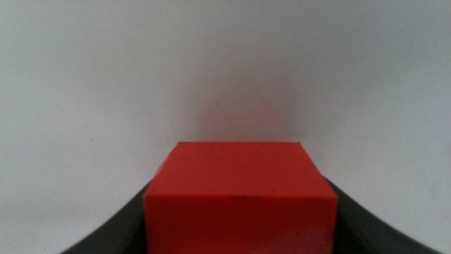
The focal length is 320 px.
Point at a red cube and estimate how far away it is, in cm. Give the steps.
Pixel: (240, 197)
Edge pixels: (144, 198), (336, 198)
Size in pixels = 336 - 144 = 192 px
Physical size ~ 5.4 cm
Distance = focal length * physical size / size in pixels = 320 * 5.4 / 192 = 9.0 cm
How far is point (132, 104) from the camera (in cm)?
13.2
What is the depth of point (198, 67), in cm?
12.7
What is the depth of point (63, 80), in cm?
12.9
